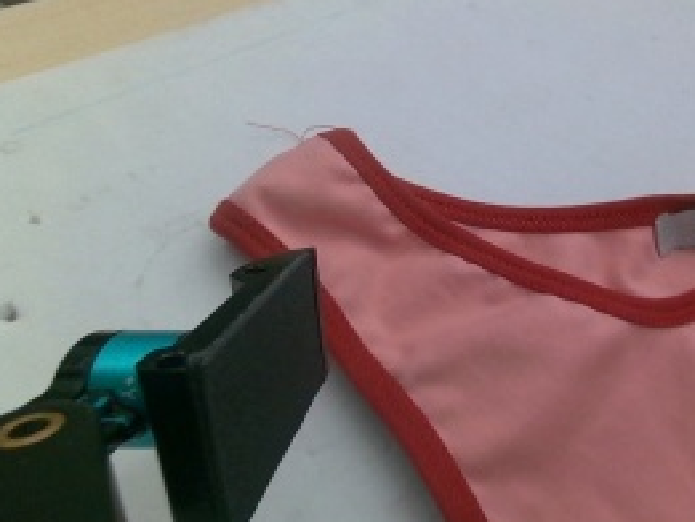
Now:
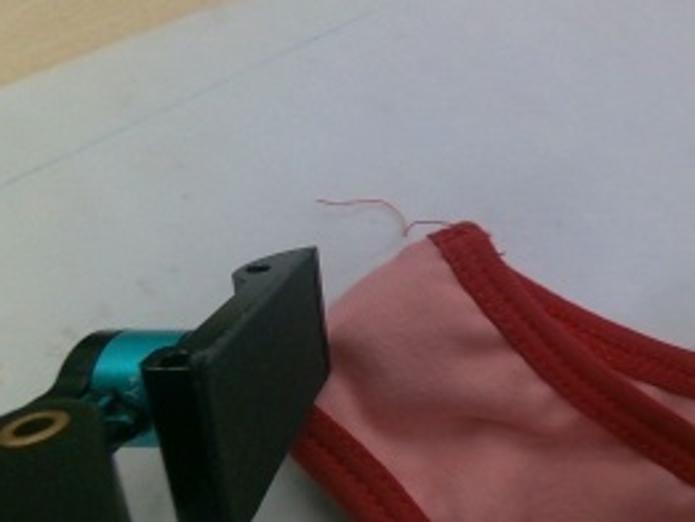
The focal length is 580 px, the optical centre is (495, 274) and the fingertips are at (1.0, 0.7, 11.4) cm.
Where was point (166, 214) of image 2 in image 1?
[147, 140]
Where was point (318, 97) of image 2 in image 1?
[250, 77]
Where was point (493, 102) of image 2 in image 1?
[369, 81]
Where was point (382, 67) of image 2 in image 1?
[295, 62]
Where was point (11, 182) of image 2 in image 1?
[43, 122]
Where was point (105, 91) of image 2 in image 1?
[105, 75]
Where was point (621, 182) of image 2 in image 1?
[454, 124]
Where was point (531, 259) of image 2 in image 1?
[388, 161]
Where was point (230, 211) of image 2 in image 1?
[189, 139]
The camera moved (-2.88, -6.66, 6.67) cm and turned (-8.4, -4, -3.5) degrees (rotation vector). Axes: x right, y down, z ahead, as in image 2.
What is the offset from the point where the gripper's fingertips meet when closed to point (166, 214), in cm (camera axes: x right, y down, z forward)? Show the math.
In image 1: (147, 140)
Lens distortion: small
Without the rotation = (147, 140) rotated by (8.4, 4, 3.5) degrees = (196, 33)
Shift in y = 33 − 214 = -181 px
Pixels from centre = 33 − 274 = -241 px
Depth = (focal length × move down − pixels from centre × move ahead) ÷ shift = (580 × (-6.66) − (-241) × 6.67) ÷ (-181) = (-3862.8 − (-1607.47)) ÷ (-181) = -2255.33 ÷ (-181) = 12.5 cm
Right of the camera = (x − centre x) × depth ÷ focal length = (166 − 495) × 12.5 ÷ 580 = -7.1 cm
Down from the camera = (y − centre y) × depth ÷ focal length = (214 − 274) × 12.5 ÷ 580 = -1.3 cm
From the fingertips = (right, down, depth) − fingertips = (-7.1, -1.3, 12.5) − (1.0, 0.7, 11.4) = (-8.1, -2.0, 1.1) cm
Between the fingers? no
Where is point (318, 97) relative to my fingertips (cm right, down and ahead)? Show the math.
In image 1: (250, 77)
Lens distortion: small
Without the rotation = (250, 77) rotated by (8.4, 4, 3.5) degrees = (298, -31)
Shift in y = -31 − 97 = -128 px
Pixels from centre = -31 − 274 = -305 px
Depth = (focal length × move down − pixels from centre × move ahead) ÷ shift = (580 × (-6.66) − (-305) × 6.67) ÷ (-128) = (-3862.8 − (-2034.35)) ÷ (-128) = -1828.45 ÷ (-128) = 14.3 cm
Right of the camera = (x − centre x) × depth ÷ focal length = (318 − 495) × 14.3 ÷ 580 = -4.4 cm
Down from the camera = (y − centre y) × depth ÷ focal length = (97 − 274) × 14.3 ÷ 580 = -4.4 cm
From the fingertips = (right, down, depth) − fingertips = (-4.4, -4.4, 14.3) − (1.0, 0.7, 11.4) = (-5.4, -5.1, 2.9) cm
Between the fingers? no
